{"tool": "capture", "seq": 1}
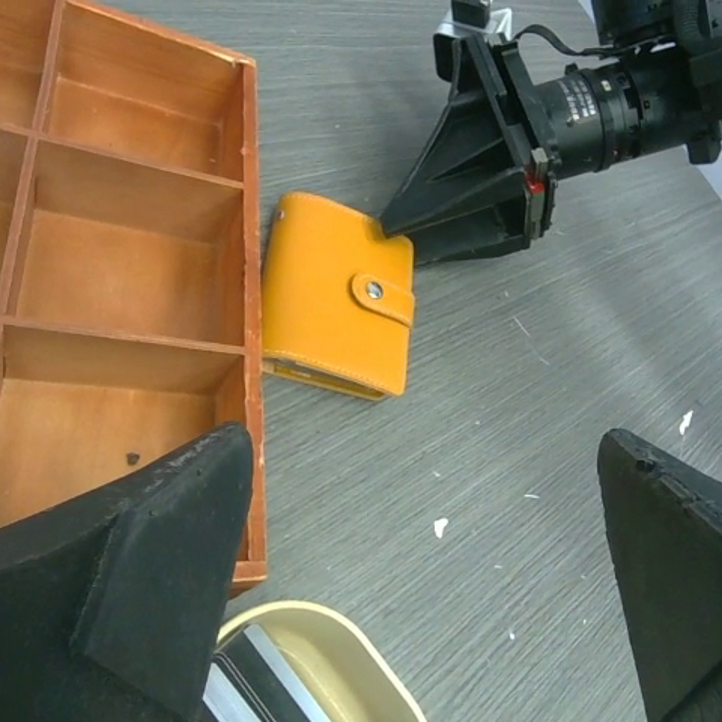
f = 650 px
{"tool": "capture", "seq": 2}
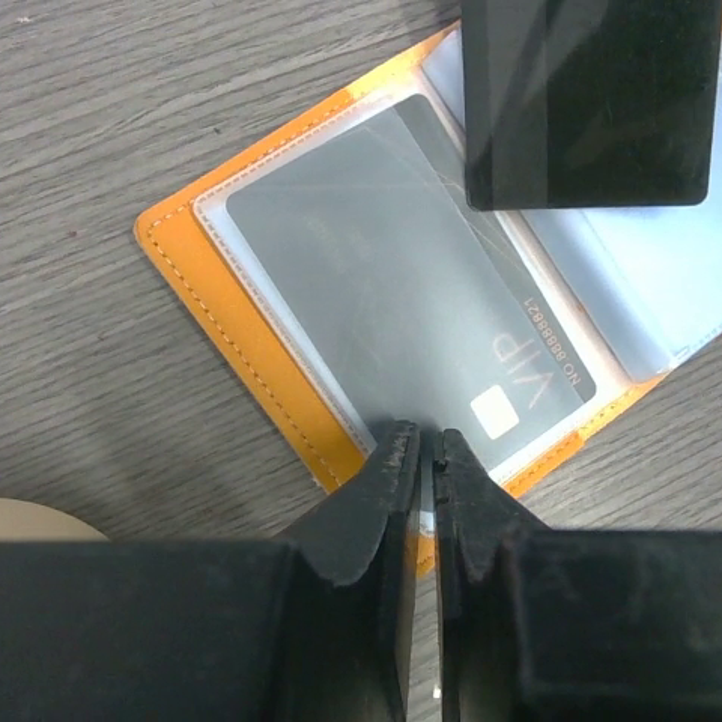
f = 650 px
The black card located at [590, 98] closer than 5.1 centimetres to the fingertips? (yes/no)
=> No
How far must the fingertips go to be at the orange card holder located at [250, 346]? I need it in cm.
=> Approx. 4.4 centimetres
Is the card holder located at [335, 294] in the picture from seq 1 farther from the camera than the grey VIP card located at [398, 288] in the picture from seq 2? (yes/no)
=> Yes
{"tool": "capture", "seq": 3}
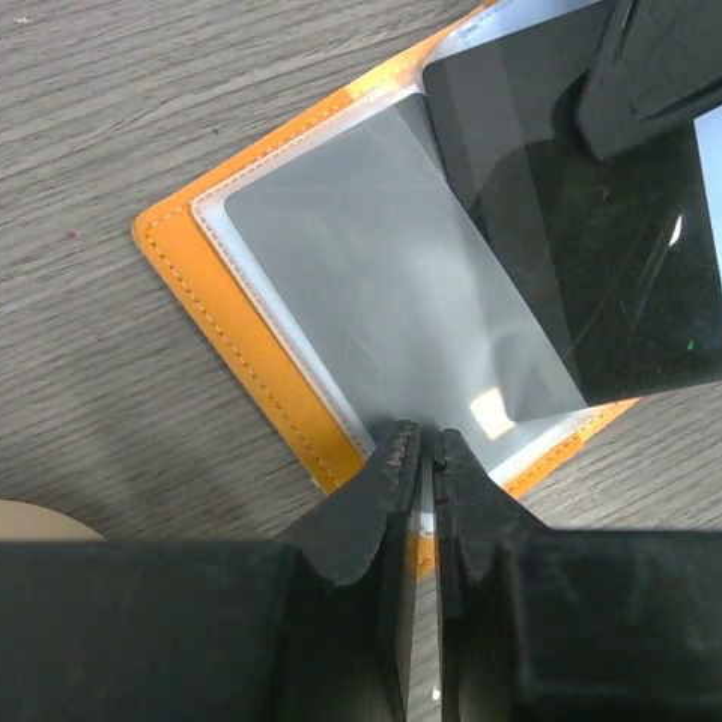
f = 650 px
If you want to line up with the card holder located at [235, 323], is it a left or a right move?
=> Left
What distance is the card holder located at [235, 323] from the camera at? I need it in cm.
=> Approx. 14.3 centimetres
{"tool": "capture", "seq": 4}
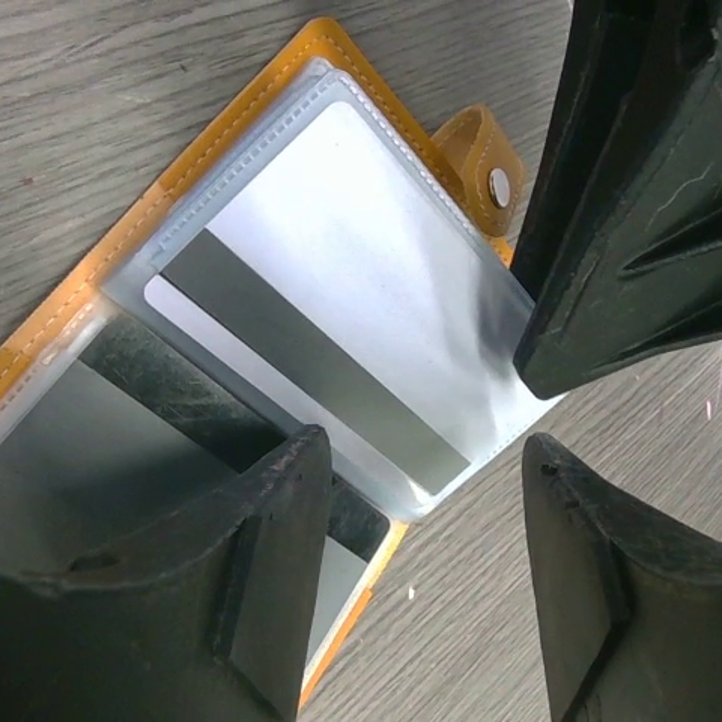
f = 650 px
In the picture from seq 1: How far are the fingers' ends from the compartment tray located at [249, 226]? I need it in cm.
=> Approx. 17.4 centimetres
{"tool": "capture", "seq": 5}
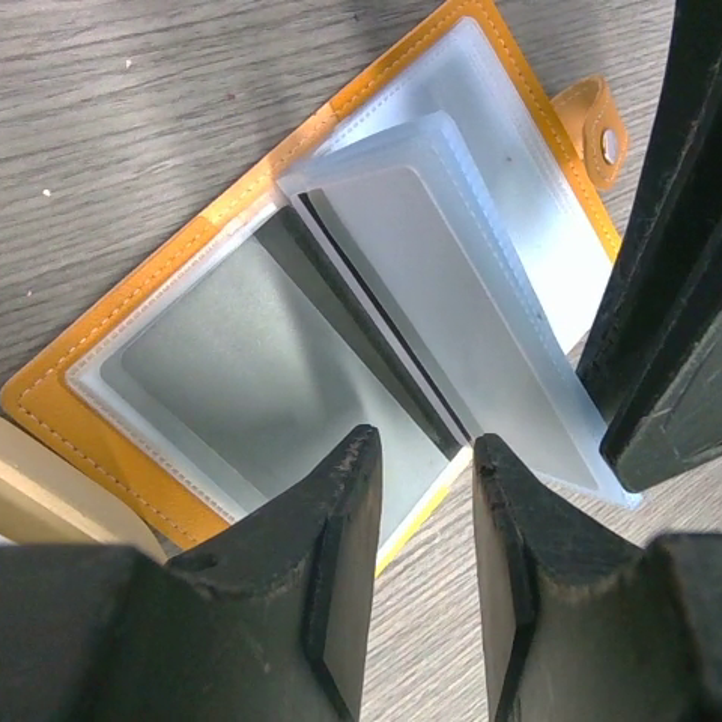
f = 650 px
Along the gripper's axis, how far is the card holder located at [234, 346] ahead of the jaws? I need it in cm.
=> Approx. 2.0 centimetres
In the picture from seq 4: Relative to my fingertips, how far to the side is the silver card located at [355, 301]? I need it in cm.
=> 1.4 centimetres to the left
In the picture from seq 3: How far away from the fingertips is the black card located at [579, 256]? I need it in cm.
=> Approx. 5.5 centimetres
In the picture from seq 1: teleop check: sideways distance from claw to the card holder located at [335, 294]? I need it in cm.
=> 4.7 centimetres to the left
